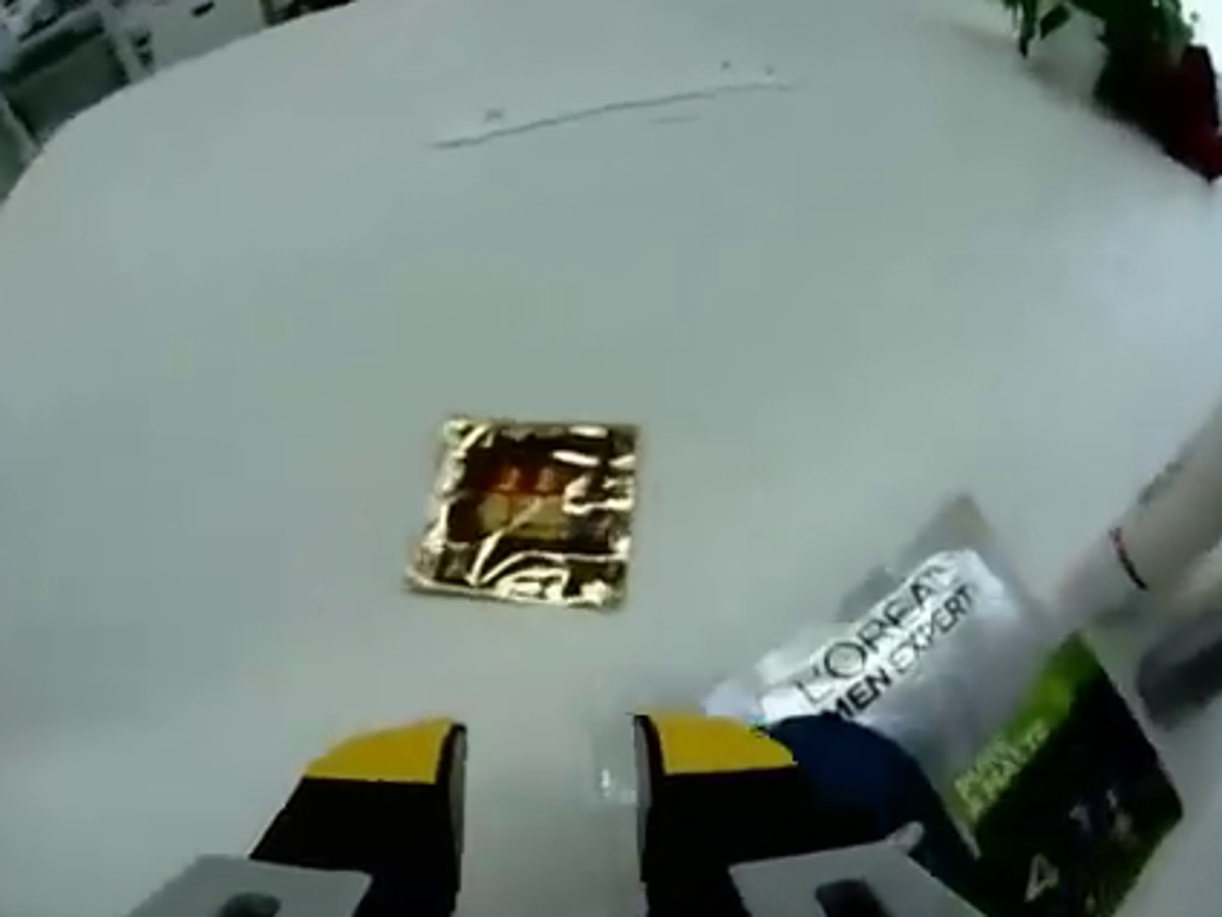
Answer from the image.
- Give your best guess for how wide the small gold foil sachet is. A rough figure will do.
- about 6 centimetres
